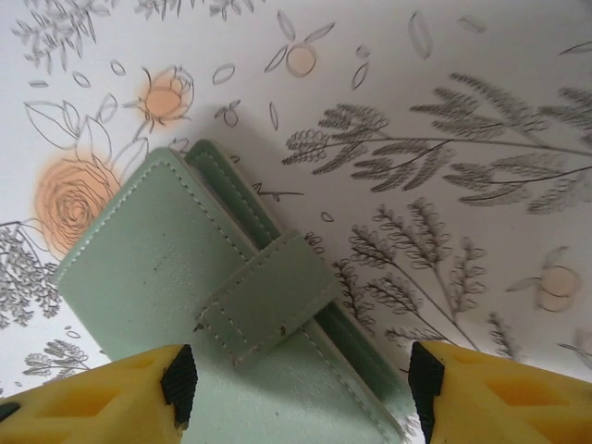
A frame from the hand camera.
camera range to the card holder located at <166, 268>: 107 mm
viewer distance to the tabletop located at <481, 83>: 100 mm
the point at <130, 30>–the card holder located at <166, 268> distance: 82 mm
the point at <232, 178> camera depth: 114 mm
